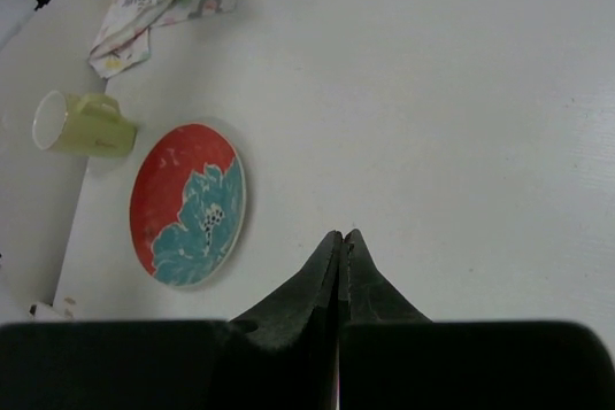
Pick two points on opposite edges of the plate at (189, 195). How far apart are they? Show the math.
Actual size ≈ 21.0 cm
Opposite edges: (162, 281), (213, 128)
Size in the image = sqrt((213 - 162)^2 + (281 - 128)^2) = 161 px
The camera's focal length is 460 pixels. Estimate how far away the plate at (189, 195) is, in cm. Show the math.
Depth = focal length * actual size / size in the image = 460 * 21.0 / 161 = 60.0 cm
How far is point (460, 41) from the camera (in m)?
0.454
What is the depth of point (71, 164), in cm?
75.3
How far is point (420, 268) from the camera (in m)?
0.442
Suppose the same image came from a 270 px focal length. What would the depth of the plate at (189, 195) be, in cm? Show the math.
Depth = focal length * actual size / size in the image = 270 * 21.0 / 161 = 35.2 cm
